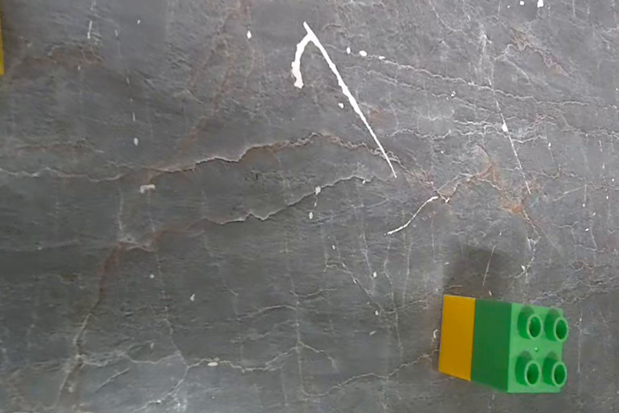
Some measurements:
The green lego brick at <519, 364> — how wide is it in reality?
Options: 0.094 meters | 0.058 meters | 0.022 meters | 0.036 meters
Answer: 0.036 meters
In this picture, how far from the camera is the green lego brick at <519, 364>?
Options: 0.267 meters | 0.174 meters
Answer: 0.174 meters
